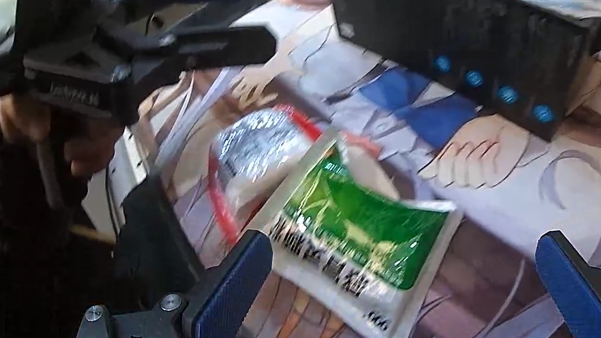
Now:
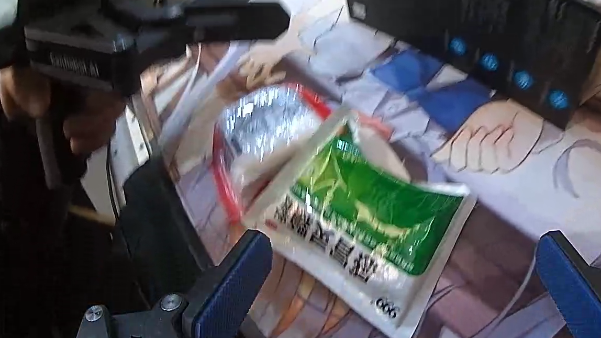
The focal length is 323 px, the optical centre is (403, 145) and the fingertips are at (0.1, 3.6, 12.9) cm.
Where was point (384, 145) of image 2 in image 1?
[373, 164]
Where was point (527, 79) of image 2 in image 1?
[512, 94]
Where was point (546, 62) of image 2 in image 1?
[529, 77]
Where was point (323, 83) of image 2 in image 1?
[313, 104]
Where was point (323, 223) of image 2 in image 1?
[315, 241]
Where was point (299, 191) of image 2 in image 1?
[291, 211]
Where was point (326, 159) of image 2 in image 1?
[316, 180]
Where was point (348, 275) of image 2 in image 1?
[340, 291]
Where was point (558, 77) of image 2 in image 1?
[542, 91]
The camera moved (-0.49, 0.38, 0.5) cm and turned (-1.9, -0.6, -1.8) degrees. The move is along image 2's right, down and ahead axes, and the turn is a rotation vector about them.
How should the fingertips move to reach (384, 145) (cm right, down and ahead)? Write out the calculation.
In image 1: (373, 164)
Lens distortion: small
With the camera's turn undone = (373, 164) rotated by (1.9, 0.6, 1.8) degrees = (376, 152)
Parallax in x = 376 - 384 = -8 px, too small to triangulate
Estimated depth ≈ 16.9 cm
Right of the camera = (x - centre x) × depth / focal length = (384 - 403) × 16.9 / 323 = -1.0 cm
Down from the camera = (y - centre y) × depth / focal length = (145 - 145) × 16.9 / 323 = 0.0 cm
Offset = (right, down, depth) - fingertips = (-1.0, 0.0, 16.9) - (0.1, 3.6, 12.9) = (-1.1, -3.6, 4.0) cm
Between the fingers? no
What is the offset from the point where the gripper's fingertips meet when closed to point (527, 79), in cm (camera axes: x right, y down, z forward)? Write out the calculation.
In image 1: (512, 94)
Lens distortion: small
With the camera's turn undone = (512, 94) rotated by (1.9, 0.6, 1.8) degrees = (518, 86)
Parallax in x = 518 - 527 = -9 px, too small to triangulate
Estimated depth ≈ 16.5 cm
Right of the camera ≈ 6.8 cm
Down from the camera ≈ -3.6 cm
Offset = (right, down, depth) - fingertips = (6.8, -3.6, 16.5) - (0.1, 3.6, 12.9) = (6.7, -7.2, 3.6) cm
Between the fingers? no
